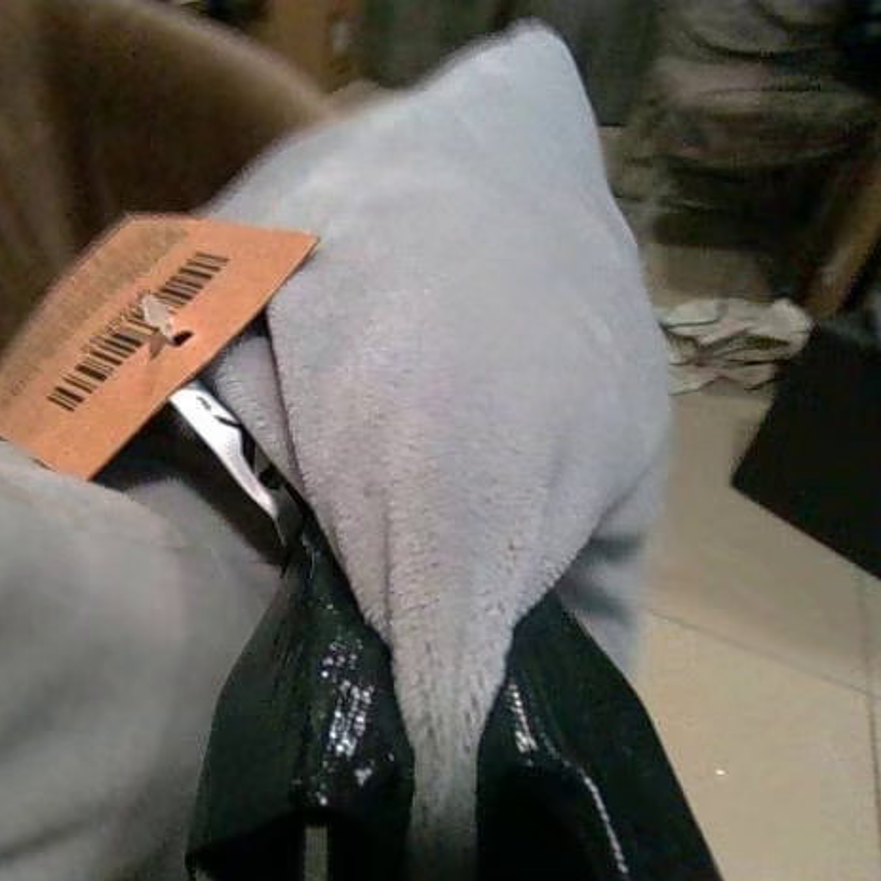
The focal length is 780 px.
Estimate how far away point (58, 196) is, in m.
0.732
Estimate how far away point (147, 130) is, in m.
0.734
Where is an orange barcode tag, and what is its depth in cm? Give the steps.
Position in the image: (141, 332)
Edges: (10, 442), (231, 225)
Size in pixels = sqrt((231 - 10)^2 + (442 - 225)^2) = 310 px
True size ≈ 5.2 cm
Distance = focal length * true size / size in pixels = 780 * 5.2 / 310 = 13.1 cm
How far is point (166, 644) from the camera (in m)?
0.100
